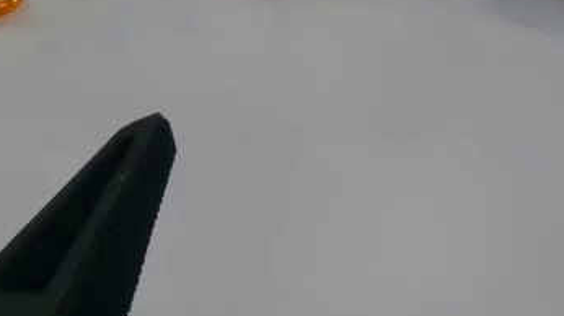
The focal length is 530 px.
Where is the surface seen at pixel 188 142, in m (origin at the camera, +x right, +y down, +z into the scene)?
(-0.057, -0.010, 0.335)

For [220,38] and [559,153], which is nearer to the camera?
[559,153]

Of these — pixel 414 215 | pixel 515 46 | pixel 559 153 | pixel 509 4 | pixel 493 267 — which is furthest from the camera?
pixel 509 4

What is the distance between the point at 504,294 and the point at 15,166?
0.922 ft

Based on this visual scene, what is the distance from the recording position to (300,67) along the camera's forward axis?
389 mm

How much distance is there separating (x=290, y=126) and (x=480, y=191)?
12.4 centimetres

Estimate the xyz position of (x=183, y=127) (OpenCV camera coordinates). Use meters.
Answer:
(-0.062, -0.019, 0.346)

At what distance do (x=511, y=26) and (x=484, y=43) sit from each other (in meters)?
0.04

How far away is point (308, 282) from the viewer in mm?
258

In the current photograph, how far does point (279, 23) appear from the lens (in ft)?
1.43

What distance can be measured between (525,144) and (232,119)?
0.616ft

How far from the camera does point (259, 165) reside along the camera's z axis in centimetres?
31.8

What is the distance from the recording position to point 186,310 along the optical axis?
0.826 feet

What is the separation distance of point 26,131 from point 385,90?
9.22 inches

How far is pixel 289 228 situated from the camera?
283 mm

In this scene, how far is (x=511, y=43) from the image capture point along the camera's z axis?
0.40 metres

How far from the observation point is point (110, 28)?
0.44 meters

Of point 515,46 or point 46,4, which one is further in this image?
point 46,4

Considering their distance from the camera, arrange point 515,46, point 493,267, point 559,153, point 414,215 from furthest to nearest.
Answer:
point 515,46, point 559,153, point 414,215, point 493,267

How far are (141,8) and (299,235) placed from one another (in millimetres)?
276

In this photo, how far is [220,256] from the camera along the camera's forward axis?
27.2 centimetres

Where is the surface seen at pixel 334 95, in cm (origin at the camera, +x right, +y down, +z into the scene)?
(3.7, -4.3, 36.3)

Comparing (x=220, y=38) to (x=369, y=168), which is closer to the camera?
(x=369, y=168)
